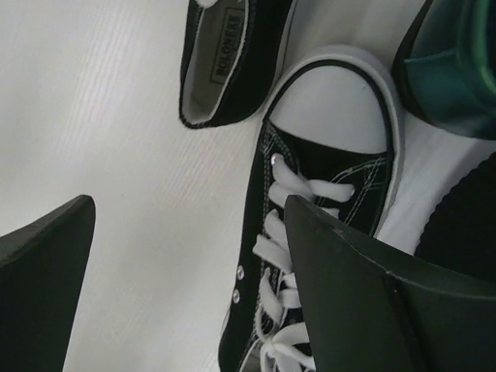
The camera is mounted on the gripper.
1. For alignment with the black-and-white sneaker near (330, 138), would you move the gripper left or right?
right
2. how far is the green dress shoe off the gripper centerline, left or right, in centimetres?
right by 10.7
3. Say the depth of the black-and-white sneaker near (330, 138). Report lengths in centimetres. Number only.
21.2
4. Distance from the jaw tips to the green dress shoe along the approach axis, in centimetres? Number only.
4.6
